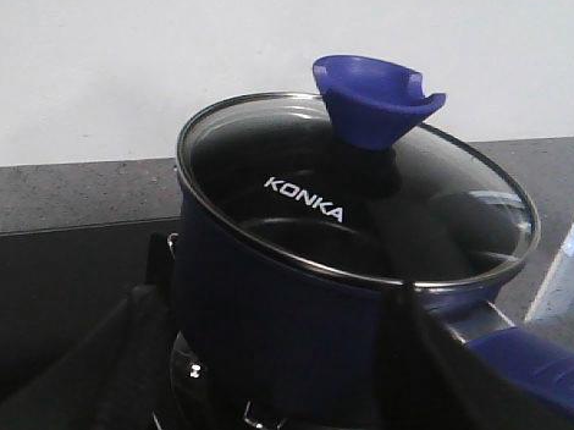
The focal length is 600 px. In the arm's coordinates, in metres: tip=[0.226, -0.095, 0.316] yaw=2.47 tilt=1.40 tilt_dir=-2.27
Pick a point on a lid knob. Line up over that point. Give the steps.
Lid knob: pixel (391, 110)
Spot straight below the gripper: below the image
Gap right in the image: about 0.050 m
Gap up in the image: about 0.130 m
Image right, in the arm's axes = (cos(yaw), sin(yaw)) = (cos(2.47), sin(2.47)) = (-0.783, 0.622)
Image up, in the arm's axes = (-sin(yaw), cos(yaw)) = (-0.622, -0.783)
Move = gap right * image right + gap up * image up = 0.050 * (-0.783, 0.622) + 0.130 * (-0.622, -0.783) = (-0.120, -0.071) m
New position = tip + move = (0.226, -0.095) + (-0.120, -0.071) = (0.106, -0.166) m
Distance to move = sqrt((-0.120)^2 + (-0.071)^2) = 0.139 m
Lined up already (within 0.02 m)? 0.139 >= 0.02, so no
